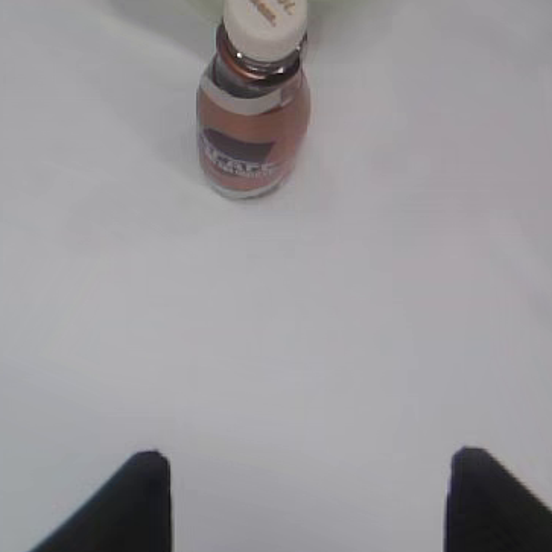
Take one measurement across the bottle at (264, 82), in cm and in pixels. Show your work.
Actual span: about 4.9 cm
Edge pixels: (201, 82), (306, 82)
Span in the image = 306 - 201 = 105 px
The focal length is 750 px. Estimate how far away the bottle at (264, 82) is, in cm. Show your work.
Depth = focal length * actual span / span in the image = 750 * 4.9 / 105 = 35.0 cm
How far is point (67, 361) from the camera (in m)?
0.417
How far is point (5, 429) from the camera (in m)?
0.408
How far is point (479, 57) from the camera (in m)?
0.472
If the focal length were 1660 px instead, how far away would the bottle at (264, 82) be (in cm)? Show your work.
Depth = focal length * actual span / span in the image = 1660 * 4.9 / 105 = 77.5 cm
